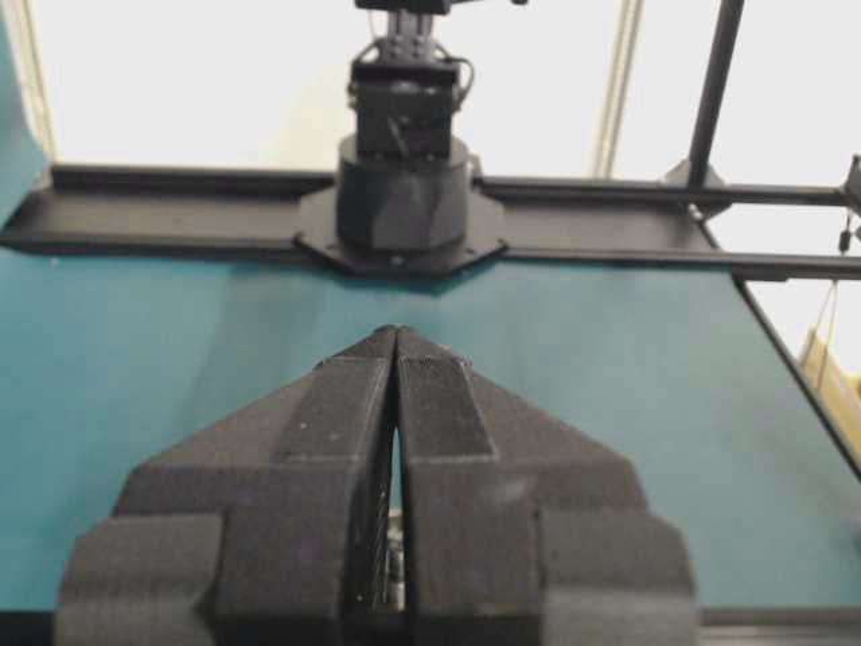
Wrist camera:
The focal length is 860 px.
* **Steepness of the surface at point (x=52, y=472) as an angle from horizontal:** 0 deg
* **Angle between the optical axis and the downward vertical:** 59 deg
